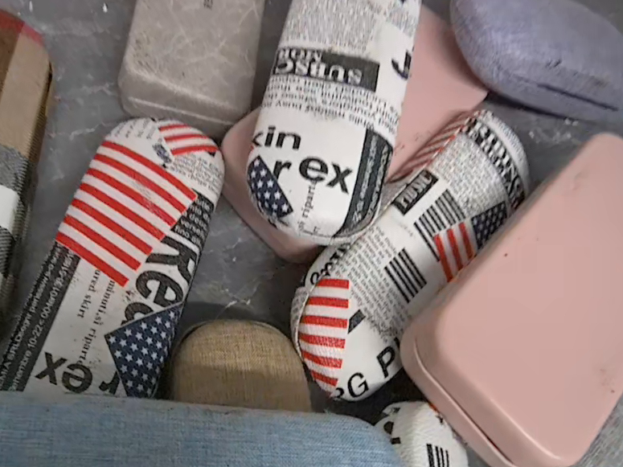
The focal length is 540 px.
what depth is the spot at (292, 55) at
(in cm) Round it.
The depth is 25 cm.
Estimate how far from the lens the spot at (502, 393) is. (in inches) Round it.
8 in.
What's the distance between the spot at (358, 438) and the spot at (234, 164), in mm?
Somewhere around 131 mm.
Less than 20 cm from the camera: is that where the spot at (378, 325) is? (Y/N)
N
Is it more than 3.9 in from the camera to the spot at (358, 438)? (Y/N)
Y
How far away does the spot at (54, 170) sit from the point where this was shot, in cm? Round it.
Depth: 25 cm.
